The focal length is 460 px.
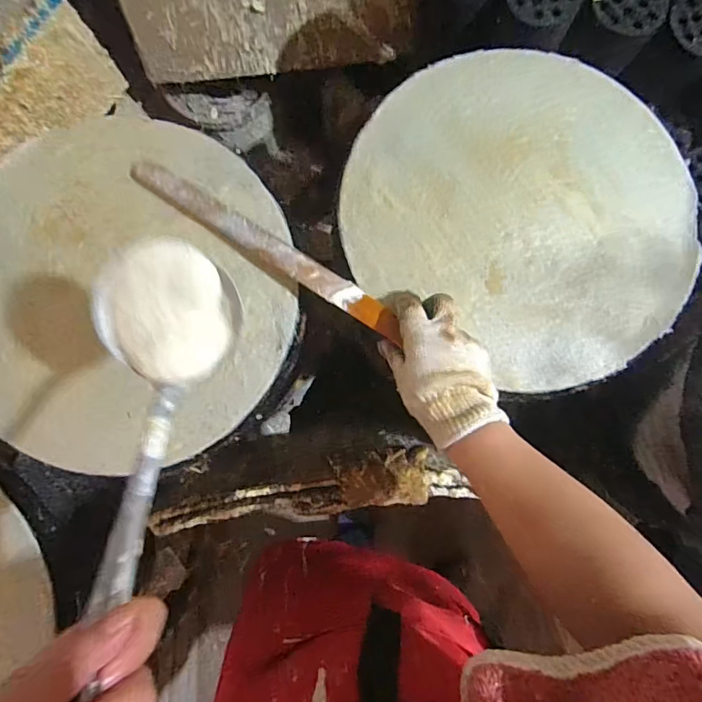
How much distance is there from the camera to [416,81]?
1.721ft

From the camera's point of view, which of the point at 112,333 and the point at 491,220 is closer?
the point at 112,333

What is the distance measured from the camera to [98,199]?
1.659ft

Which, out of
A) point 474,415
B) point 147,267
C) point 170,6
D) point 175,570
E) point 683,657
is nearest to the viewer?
point 683,657

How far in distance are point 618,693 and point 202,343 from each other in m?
0.295

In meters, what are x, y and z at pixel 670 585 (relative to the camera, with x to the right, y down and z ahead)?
(0.198, 0.145, 0.276)

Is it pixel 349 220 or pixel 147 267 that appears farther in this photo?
pixel 349 220

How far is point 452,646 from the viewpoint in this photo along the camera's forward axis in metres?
0.460

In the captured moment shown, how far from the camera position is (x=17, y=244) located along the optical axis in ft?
1.638

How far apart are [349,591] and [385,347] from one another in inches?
12.45

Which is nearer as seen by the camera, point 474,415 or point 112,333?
point 112,333

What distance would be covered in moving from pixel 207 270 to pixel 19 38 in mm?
535

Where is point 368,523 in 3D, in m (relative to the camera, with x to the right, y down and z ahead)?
(0.051, 0.481, 1.261)

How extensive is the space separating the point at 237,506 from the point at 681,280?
57.0 cm

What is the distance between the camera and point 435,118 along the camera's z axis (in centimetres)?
51.5

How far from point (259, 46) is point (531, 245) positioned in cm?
76.9

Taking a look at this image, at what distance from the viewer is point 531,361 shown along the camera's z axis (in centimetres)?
47.7

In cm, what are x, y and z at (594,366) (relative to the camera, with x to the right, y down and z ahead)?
(25.7, 1.6, 47.6)

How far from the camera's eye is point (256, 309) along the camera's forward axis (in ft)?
1.607

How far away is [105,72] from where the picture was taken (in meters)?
0.700

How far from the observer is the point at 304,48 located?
937 millimetres

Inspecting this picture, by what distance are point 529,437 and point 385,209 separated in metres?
0.567

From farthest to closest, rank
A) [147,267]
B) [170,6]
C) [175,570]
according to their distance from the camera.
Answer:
[170,6]
[175,570]
[147,267]
